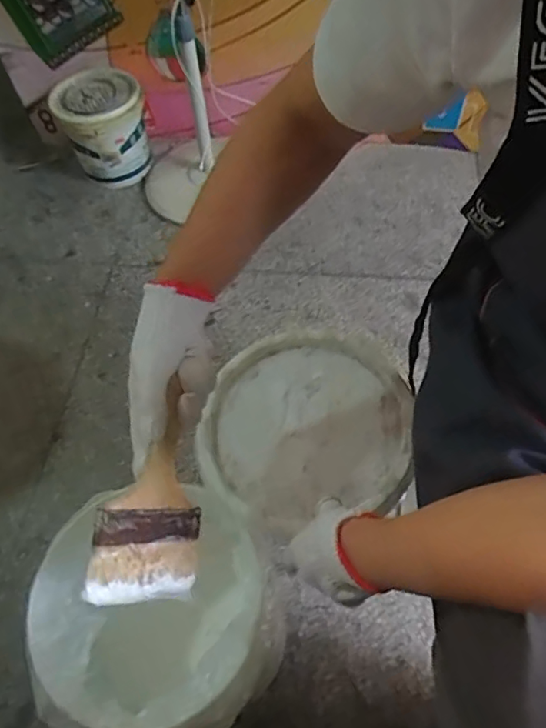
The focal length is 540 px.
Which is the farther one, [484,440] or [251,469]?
[251,469]

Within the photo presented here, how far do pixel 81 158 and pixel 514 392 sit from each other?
4.942ft

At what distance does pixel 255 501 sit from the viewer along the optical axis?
0.567m

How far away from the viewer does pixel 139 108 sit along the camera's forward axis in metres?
1.466

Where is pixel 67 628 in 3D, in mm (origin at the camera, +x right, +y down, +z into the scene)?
(-219, 282, 574)

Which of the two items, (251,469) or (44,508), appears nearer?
(251,469)

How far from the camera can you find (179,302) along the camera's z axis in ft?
1.553

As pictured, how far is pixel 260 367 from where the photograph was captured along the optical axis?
654mm

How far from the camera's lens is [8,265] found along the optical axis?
1.424 metres

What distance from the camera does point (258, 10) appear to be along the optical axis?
133.4 centimetres

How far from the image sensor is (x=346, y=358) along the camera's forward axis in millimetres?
652

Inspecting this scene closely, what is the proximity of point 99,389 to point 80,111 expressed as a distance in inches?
30.21

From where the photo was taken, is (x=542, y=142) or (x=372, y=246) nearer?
(x=542, y=142)

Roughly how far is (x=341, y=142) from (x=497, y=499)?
304 mm

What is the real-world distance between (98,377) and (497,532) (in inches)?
42.59

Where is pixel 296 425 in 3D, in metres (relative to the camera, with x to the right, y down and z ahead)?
(0.026, 0.069, 0.599)

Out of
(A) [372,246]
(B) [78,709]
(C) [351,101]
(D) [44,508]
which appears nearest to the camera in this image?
(C) [351,101]

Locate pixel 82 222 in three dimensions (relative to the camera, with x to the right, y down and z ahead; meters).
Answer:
(-0.547, -0.408, 1.547)

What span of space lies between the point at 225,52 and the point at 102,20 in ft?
1.148

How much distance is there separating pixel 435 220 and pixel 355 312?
39.2 centimetres

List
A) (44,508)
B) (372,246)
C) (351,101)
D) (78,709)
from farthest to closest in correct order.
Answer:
(372,246)
(44,508)
(78,709)
(351,101)

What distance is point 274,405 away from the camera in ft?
2.067

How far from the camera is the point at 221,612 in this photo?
0.686 metres
